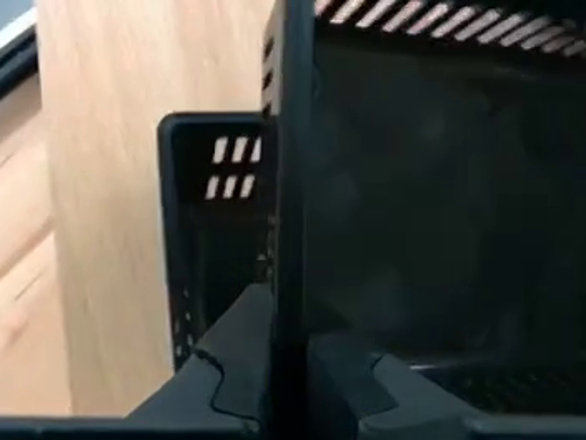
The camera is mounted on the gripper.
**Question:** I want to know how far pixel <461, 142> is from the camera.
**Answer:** 7.8 inches

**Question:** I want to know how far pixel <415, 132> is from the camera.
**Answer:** 7.5 inches

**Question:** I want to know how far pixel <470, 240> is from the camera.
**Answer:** 7.9 inches

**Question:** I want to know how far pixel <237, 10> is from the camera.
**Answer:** 10.1 inches

